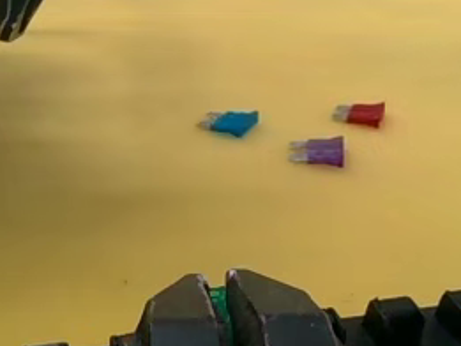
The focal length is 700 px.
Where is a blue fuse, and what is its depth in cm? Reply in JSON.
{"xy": [235, 124], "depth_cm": 25.2}
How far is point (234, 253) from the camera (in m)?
0.19
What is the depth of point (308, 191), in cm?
21.8
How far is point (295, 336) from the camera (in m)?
0.07
